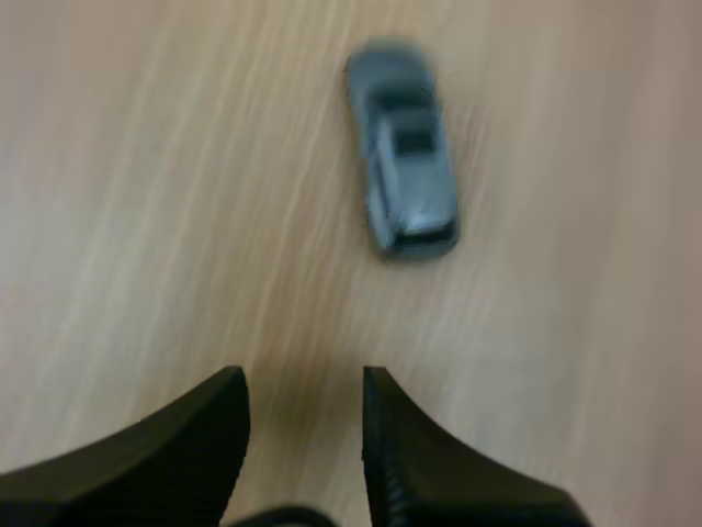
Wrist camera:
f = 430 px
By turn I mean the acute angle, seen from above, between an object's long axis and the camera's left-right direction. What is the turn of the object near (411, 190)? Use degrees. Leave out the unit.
81

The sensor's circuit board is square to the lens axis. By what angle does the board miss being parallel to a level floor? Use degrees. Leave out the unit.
7

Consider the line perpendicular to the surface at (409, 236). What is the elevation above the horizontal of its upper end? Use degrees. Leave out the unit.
58

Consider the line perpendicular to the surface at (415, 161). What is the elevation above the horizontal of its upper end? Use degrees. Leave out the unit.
89

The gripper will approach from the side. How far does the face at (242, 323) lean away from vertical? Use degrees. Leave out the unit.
90

